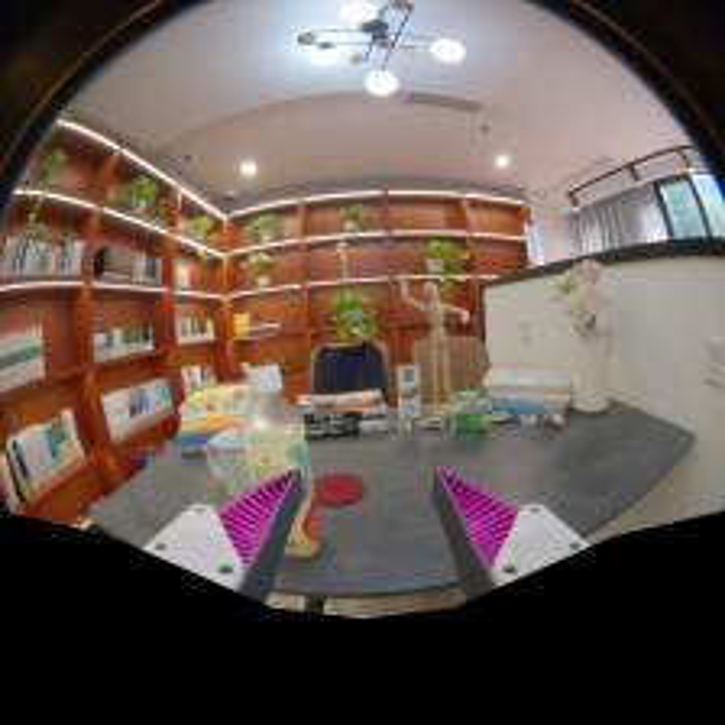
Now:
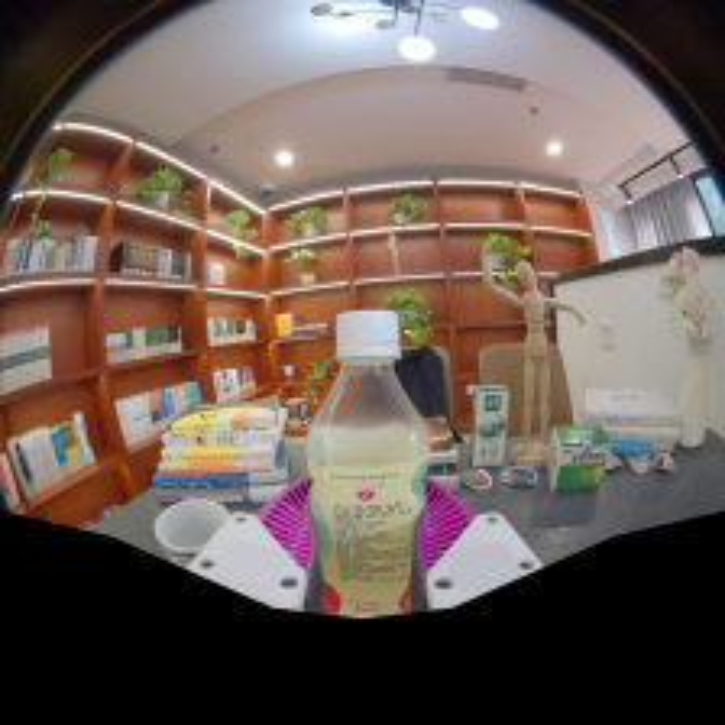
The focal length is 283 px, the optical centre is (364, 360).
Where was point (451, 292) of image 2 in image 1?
[394, 294]
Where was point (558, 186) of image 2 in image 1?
[503, 195]
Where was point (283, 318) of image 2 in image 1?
[240, 318]
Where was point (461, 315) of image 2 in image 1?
[403, 314]
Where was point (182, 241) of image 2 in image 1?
[154, 246]
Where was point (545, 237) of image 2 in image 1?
[486, 243]
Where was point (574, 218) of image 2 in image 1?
[517, 225]
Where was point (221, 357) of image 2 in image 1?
[186, 355]
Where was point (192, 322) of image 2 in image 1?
[162, 322]
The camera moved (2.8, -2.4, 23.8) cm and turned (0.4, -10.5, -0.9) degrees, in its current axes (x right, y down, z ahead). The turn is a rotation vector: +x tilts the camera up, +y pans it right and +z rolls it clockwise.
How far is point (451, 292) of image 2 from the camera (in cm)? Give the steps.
Same point in image 1: (394, 294)
Lens distortion: small
With the camera's turn undone = (394, 294) rotated by (-0.4, 10.5, 0.9) degrees = (449, 295)
Disparity in y = 295 − 292 = 3 px, too small to triangulate
Depth ≈ 223.2 cm
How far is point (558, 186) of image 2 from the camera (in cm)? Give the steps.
Same point in image 1: (503, 195)
Lens distortion: too large to triangulate
Depth ≈ 187.2 cm
